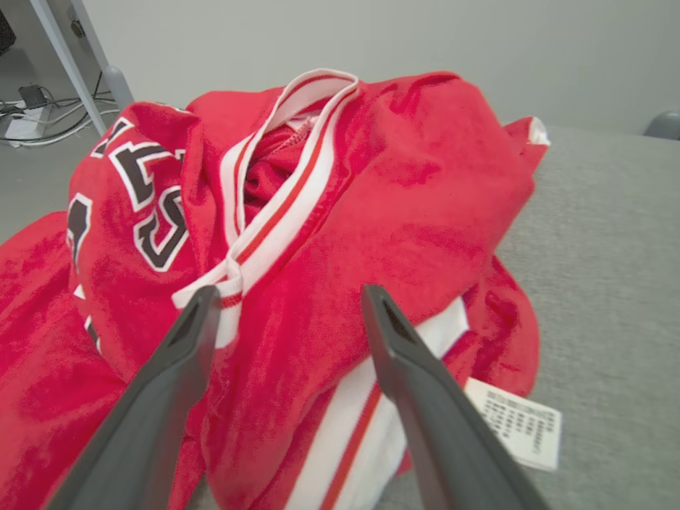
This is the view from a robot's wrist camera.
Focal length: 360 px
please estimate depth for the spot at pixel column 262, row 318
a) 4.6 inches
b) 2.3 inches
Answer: a
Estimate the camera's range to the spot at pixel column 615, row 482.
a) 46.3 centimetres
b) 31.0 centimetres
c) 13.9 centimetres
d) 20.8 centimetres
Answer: c
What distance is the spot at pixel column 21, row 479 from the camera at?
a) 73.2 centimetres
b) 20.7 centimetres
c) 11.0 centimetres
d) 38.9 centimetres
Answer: c
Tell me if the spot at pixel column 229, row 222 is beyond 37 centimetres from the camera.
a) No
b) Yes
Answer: a
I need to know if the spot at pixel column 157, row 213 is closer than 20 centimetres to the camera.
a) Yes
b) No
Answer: a
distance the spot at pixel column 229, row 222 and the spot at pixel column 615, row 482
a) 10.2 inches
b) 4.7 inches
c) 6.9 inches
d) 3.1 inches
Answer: c
